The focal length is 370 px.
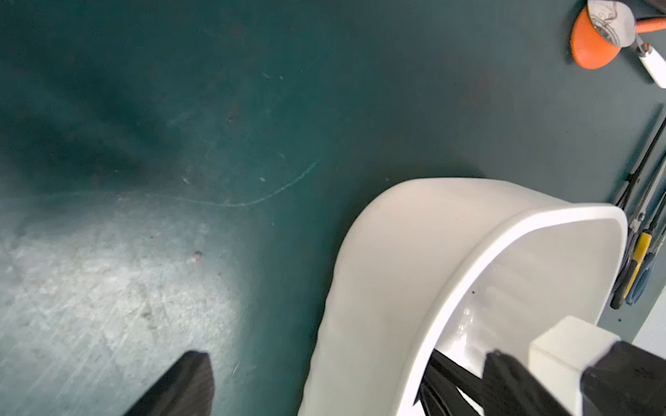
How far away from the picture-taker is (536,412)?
0.08 m

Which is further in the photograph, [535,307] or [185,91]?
[535,307]

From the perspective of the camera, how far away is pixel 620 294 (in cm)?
42.6

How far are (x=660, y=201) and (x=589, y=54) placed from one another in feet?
1.08

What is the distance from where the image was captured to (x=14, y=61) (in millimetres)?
89

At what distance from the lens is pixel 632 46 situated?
24.6cm

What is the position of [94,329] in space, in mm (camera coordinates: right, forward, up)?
(-76, 127, -35)

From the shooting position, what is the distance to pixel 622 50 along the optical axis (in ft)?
0.81

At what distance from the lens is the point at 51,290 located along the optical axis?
11.6 cm

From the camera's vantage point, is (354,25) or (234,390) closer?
(354,25)

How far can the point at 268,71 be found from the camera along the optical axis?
12.1 centimetres

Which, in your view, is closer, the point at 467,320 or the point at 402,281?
the point at 402,281

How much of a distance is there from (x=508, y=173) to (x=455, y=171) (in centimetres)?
5.1

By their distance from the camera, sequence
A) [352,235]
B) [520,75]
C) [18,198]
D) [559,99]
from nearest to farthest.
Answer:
[18,198] → [352,235] → [520,75] → [559,99]

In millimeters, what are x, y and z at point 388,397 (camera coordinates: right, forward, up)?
(18, 125, -56)

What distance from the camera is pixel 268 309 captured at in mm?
163

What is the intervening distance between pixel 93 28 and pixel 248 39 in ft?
0.13

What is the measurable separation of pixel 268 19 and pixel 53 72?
0.06 m

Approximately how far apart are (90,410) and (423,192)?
0.14 meters

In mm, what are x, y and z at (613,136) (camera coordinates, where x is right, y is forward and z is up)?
(229, 289, 55)

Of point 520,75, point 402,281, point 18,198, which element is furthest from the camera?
point 520,75

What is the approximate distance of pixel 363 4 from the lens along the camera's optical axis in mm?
129
